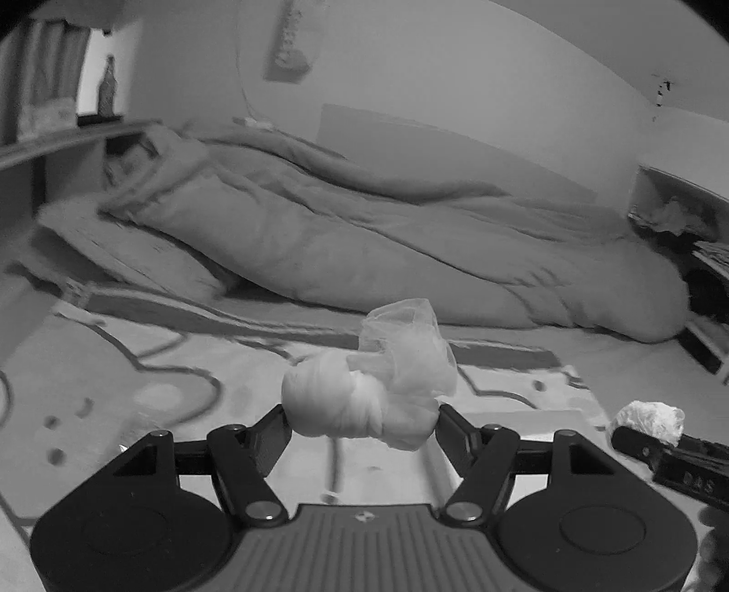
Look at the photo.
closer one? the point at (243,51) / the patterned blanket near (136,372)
the patterned blanket near (136,372)
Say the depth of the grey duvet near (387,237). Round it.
72 cm
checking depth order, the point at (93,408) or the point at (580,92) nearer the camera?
the point at (93,408)
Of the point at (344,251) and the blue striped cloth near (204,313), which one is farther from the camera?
the point at (344,251)
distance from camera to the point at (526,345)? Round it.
69 cm
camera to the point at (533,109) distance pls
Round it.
97 cm
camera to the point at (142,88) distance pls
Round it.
77 cm
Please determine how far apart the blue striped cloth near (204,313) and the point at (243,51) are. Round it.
94 cm
